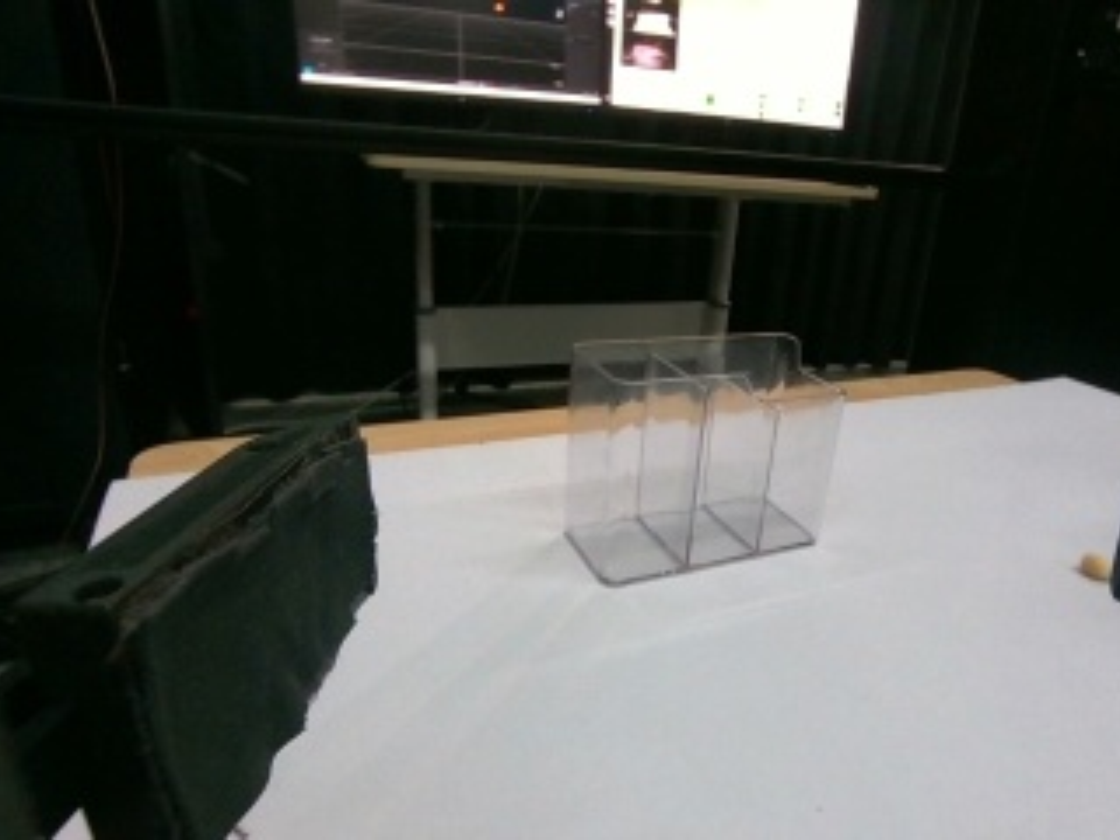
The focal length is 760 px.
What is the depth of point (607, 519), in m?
0.348
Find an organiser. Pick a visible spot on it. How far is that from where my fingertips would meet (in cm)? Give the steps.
Where the fingertips would meet: at (736, 471), depth ≈ 11.4 cm
Organiser: at (705, 421), depth ≈ 34.4 cm
Forward = object depth - fingertip depth = 34.4 - 11.4 = 23.0 cm
Right of the fingertips ≈ 0.5 cm
Down from the fingertips ≈ -0.7 cm
Total distance = sqrt(forward^2 + right^2 + down^2) = sqrt(23.0^2 + 0.5^2 + (-0.7)^2) = 23.0 cm
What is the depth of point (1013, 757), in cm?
27.7
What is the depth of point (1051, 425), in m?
0.632
